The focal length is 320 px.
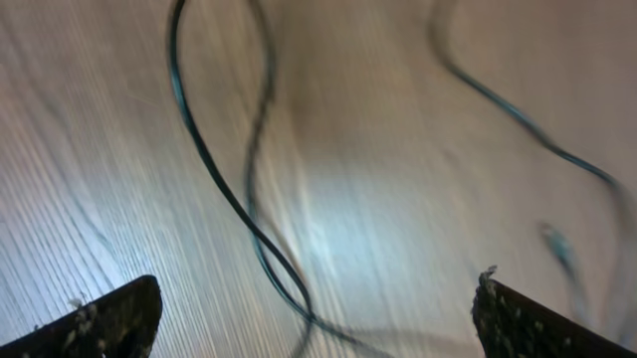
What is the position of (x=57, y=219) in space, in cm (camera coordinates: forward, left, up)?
(24.5, 20.1, -3.1)

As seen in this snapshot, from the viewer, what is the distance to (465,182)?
0.262m

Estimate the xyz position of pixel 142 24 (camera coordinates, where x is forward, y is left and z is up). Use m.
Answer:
(0.231, 0.127, 0.112)

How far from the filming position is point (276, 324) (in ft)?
0.880

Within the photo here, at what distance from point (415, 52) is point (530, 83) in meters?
0.098

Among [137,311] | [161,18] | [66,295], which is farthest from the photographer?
[66,295]

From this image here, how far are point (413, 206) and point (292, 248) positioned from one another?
0.104 meters

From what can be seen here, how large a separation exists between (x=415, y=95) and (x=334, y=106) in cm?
6.3

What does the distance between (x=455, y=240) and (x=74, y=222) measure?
0.303m

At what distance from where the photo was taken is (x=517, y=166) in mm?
263

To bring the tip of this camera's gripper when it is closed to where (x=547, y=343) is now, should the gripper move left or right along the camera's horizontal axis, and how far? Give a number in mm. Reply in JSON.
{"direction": "right", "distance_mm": 47}

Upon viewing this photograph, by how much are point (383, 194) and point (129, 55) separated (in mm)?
217

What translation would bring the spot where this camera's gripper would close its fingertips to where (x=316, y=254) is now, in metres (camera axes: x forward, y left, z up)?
(0.167, 0.002, -0.027)

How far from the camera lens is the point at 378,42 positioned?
24.3 cm

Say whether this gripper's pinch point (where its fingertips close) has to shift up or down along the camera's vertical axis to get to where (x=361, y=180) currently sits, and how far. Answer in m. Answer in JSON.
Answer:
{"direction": "up", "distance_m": 0.033}

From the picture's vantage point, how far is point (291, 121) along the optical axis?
24.7 cm

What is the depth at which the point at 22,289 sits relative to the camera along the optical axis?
0.251 m

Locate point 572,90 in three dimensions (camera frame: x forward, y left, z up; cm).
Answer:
(25.8, -20.5, 7.2)

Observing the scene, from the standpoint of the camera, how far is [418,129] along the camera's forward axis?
254 millimetres

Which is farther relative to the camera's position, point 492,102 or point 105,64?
point 492,102

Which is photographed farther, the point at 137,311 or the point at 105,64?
the point at 105,64

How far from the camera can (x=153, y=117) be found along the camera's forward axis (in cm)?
24.0

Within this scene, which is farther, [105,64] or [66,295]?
[66,295]

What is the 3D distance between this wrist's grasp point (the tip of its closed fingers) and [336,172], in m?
0.165

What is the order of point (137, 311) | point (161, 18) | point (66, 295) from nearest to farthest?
point (137, 311) < point (161, 18) < point (66, 295)

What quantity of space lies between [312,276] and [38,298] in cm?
21.7

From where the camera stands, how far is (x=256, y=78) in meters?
0.241
